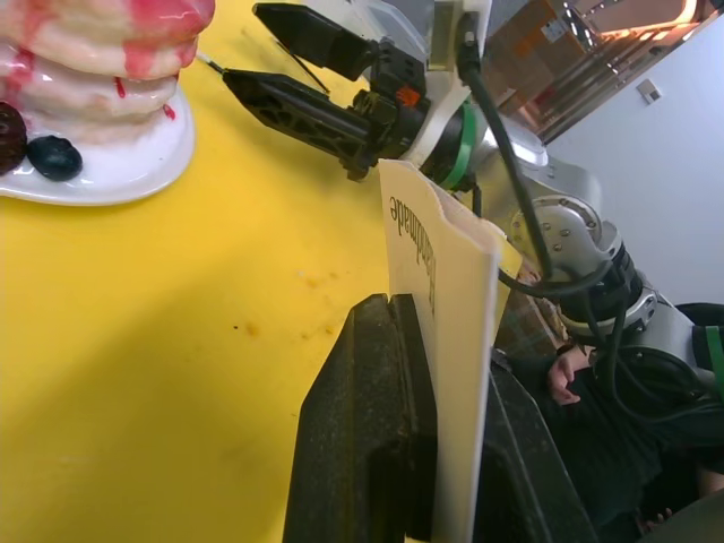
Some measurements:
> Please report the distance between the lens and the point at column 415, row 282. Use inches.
2.9 inches
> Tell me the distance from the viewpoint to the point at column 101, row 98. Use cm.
13.3 centimetres
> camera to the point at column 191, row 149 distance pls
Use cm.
17.8 centimetres
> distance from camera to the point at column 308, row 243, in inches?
8.4 inches
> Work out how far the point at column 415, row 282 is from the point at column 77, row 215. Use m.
0.121 metres
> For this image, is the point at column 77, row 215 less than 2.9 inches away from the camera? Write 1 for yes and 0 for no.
0
